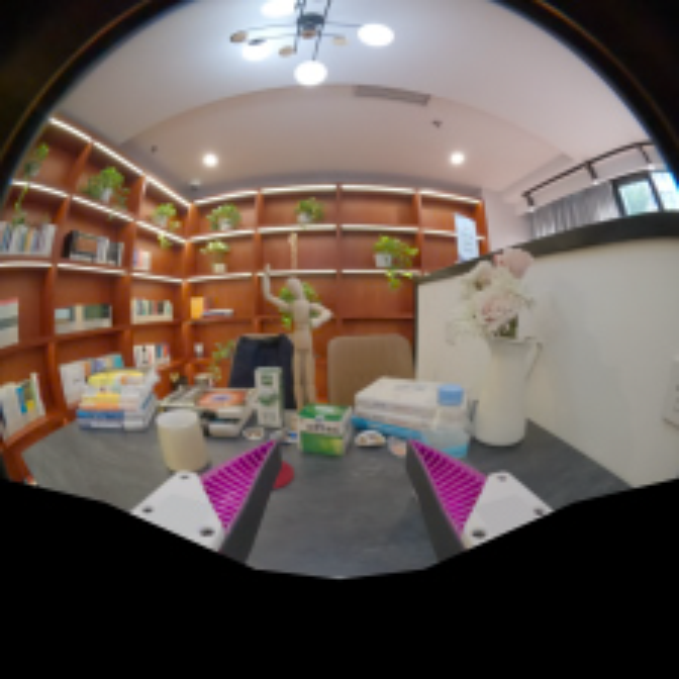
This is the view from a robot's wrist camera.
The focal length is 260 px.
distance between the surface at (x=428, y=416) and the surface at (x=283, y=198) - 8 feet
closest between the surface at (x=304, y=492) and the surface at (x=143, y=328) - the surface at (x=304, y=492)
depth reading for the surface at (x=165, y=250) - 7 feet
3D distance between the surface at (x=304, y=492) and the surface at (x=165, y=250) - 9 feet
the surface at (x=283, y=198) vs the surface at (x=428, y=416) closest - the surface at (x=428, y=416)
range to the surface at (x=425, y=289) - 4 feet
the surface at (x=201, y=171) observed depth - 6 feet
